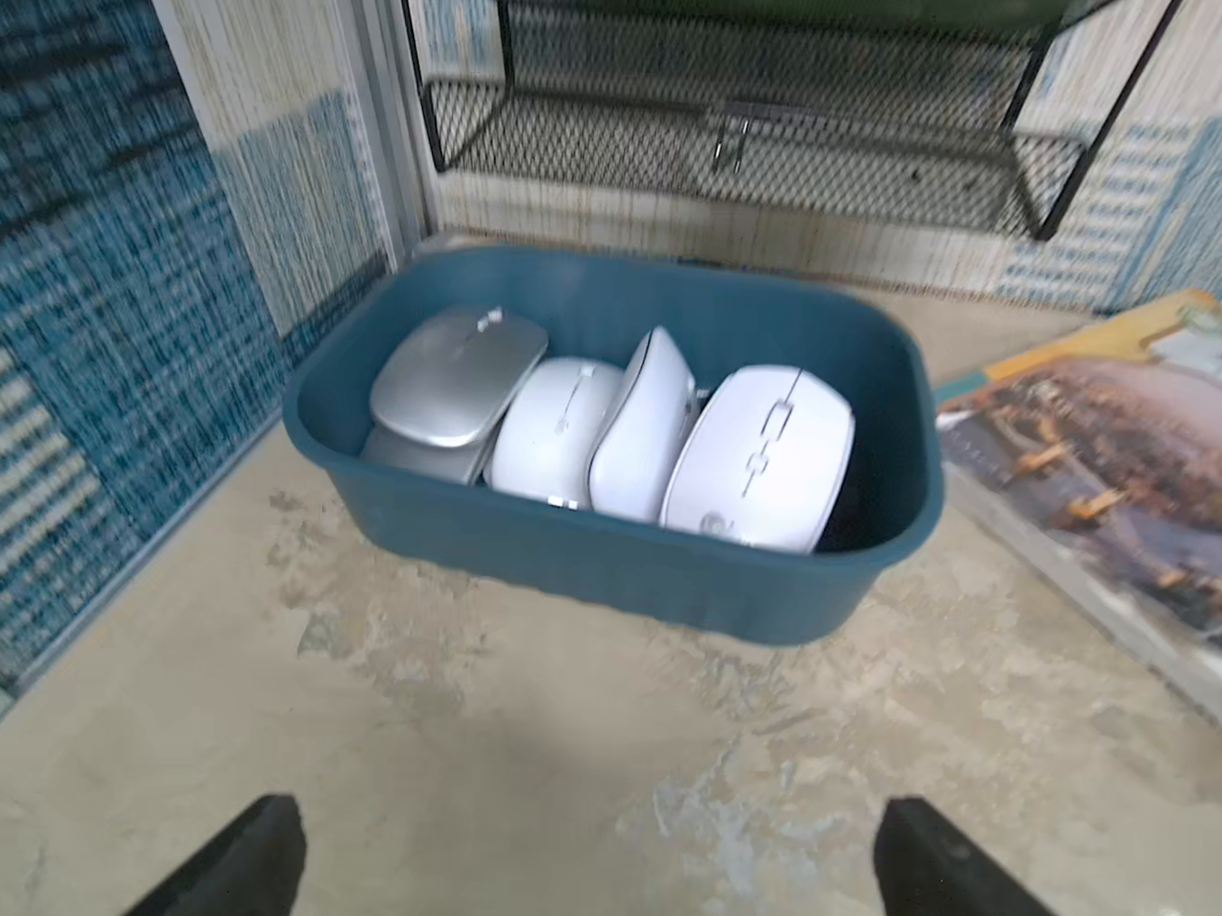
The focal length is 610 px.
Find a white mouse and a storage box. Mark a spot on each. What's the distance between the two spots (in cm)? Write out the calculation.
White mouse: pixel (754, 488), depth ≈ 21.7 cm
Storage box: pixel (736, 319), depth ≈ 30.2 cm
Difference across the image ≈ 7.9 cm
Depth difference = 30.2 - 21.7 = 8.5 cm
Distance = √(difference across the image² + depth difference²) = √(7.9² + 8.5²) = 11.6 cm
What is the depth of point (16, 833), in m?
0.188
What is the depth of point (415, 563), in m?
0.259
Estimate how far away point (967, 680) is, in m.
0.218
